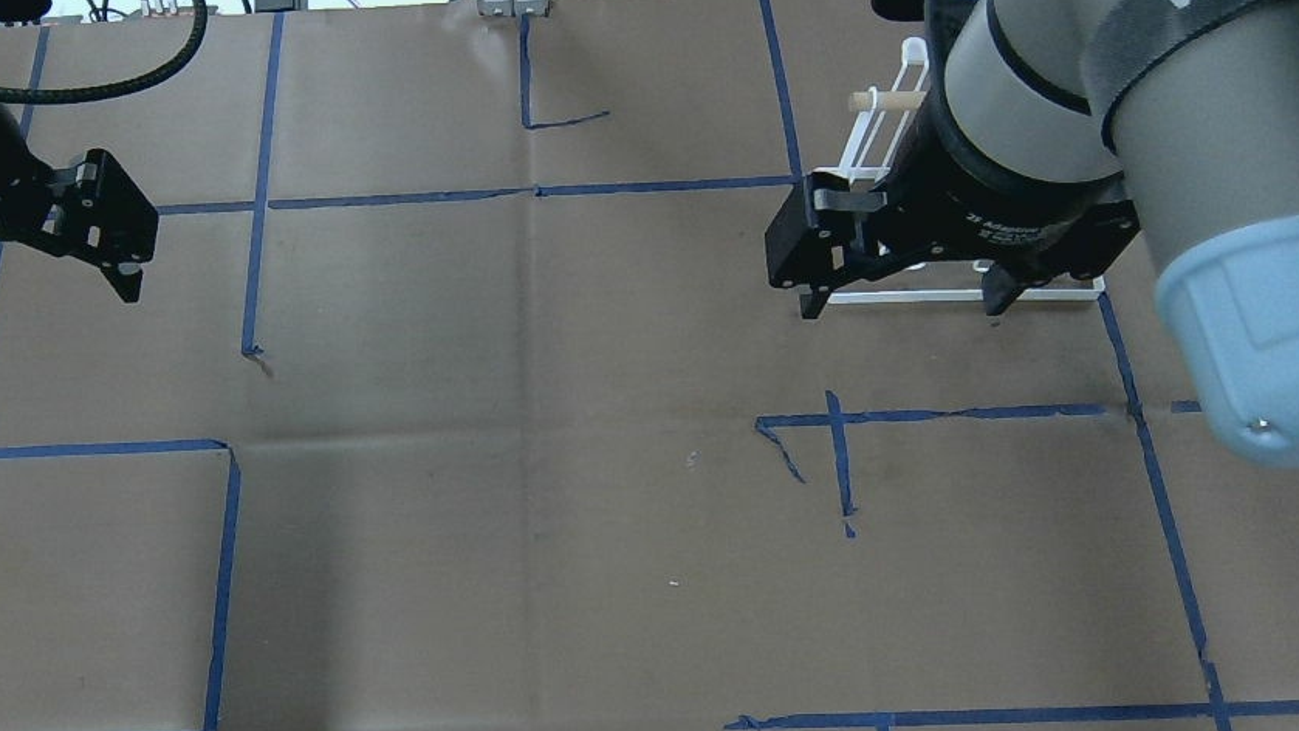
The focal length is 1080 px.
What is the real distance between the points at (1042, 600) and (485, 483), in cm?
42.8
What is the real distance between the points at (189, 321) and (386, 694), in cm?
37.9
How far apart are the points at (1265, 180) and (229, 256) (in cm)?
85.3
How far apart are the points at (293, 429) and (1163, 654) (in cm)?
68.3
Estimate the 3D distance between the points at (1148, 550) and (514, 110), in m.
0.66
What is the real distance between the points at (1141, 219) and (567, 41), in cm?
84.6
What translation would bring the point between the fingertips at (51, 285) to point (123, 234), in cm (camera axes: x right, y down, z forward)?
6.5, -1.4, -7.2
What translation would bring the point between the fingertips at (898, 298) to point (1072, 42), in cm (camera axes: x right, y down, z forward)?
-3.5, -4.1, -23.5
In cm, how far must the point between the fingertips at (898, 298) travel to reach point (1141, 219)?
27.1
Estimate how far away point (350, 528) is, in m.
0.86
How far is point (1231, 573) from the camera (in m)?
0.80
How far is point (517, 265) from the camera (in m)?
0.95
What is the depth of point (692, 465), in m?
0.86
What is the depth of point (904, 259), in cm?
46.8
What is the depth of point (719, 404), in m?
0.89
